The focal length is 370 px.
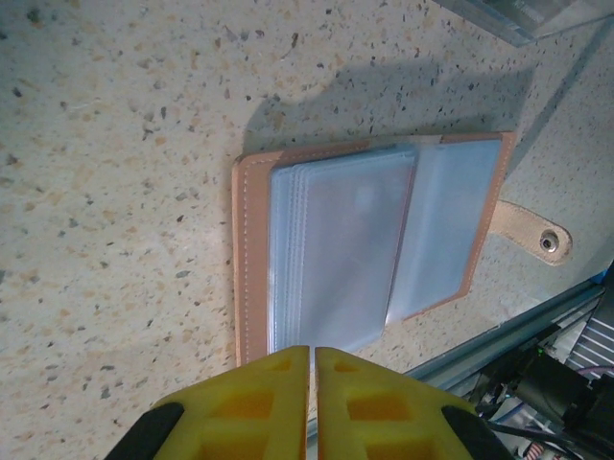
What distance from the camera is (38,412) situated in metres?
0.112

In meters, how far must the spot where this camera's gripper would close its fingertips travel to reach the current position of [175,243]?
0.057

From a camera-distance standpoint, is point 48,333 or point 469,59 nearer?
point 48,333

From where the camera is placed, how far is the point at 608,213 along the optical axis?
441 mm

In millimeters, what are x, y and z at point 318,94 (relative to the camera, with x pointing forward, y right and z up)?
(127, 4, 46)

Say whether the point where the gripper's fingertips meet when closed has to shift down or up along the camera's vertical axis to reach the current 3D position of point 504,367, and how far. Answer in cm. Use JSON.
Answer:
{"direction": "down", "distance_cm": 11.7}

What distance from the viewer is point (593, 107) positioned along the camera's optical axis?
0.280 metres

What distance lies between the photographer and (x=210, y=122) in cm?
10.8

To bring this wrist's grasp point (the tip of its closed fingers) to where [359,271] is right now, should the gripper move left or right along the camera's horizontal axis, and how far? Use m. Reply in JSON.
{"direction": "right", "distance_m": 0.021}

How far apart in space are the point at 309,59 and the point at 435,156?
2.90 inches

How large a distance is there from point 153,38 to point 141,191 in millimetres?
40

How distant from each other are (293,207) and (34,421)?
10.3 cm

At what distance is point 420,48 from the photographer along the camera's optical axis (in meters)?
0.147

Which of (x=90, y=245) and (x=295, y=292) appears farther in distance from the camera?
(x=295, y=292)

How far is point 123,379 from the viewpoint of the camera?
126mm

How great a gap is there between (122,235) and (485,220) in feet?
0.621

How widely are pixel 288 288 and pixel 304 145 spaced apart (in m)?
0.054

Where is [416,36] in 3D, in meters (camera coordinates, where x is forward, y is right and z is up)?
(0.144, 0.043, 0.075)

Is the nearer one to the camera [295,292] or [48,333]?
[48,333]

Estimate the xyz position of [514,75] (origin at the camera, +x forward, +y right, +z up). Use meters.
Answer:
(0.196, 0.110, 0.082)

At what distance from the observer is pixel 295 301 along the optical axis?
14.7 centimetres

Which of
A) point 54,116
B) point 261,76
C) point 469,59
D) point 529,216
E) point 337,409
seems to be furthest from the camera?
point 529,216

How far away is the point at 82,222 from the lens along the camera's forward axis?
9.8 centimetres

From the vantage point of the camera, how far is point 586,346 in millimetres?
662

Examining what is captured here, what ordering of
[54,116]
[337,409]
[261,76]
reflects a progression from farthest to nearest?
[261,76]
[54,116]
[337,409]

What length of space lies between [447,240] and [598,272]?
1.641 feet

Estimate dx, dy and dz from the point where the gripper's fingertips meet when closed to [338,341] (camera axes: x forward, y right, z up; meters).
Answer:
(0.080, 0.013, -0.018)
